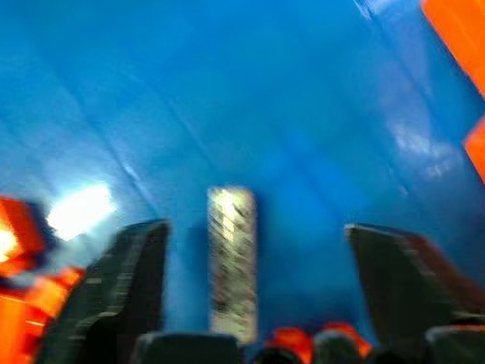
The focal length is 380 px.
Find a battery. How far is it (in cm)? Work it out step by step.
Position in the image: (232, 209)
Edge pixels: (209, 265), (256, 265)
Size in pixels = 256 − 209 = 47 px
Real size ≈ 1.4 cm
Depth = focal length × real size ÷ size in pixels = 380 × 1.4 ÷ 47 = 11.3 cm
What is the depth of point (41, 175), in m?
0.13
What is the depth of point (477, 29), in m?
0.11
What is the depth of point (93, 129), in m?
0.13
